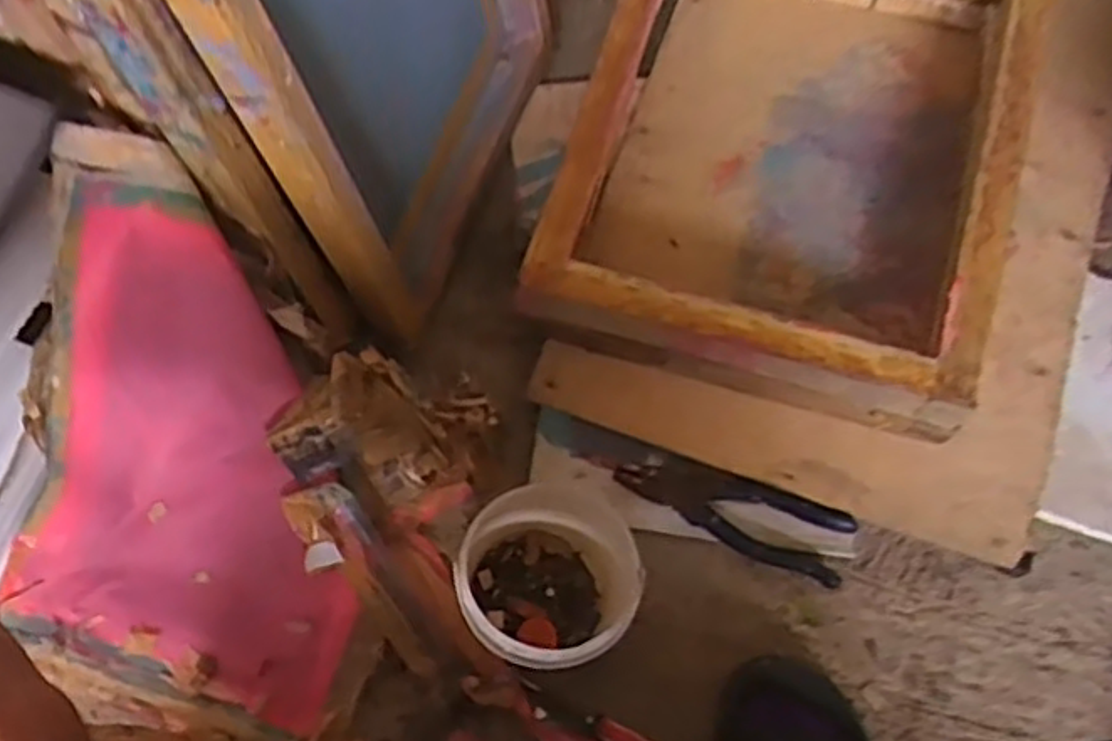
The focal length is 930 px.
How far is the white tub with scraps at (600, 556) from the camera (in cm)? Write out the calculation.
Edge pixels: (452, 575), (644, 575)
Actual span across the view ≈ 14.9 cm
Span in the image = 644 - 452 = 192 px
Depth = focal length * actual span / span in the image = 930 * 14.9 / 192 = 72.2 cm
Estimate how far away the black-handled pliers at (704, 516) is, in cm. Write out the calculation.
Edge pixels: (623, 465), (839, 588)
Actual span across the view ≈ 20.7 cm
Span in the image = sqrt((839 - 623)^2 + (588 - 465)^2) = 249 px
Depth = focal length * actual span / span in the image = 930 * 20.7 / 249 = 77.3 cm
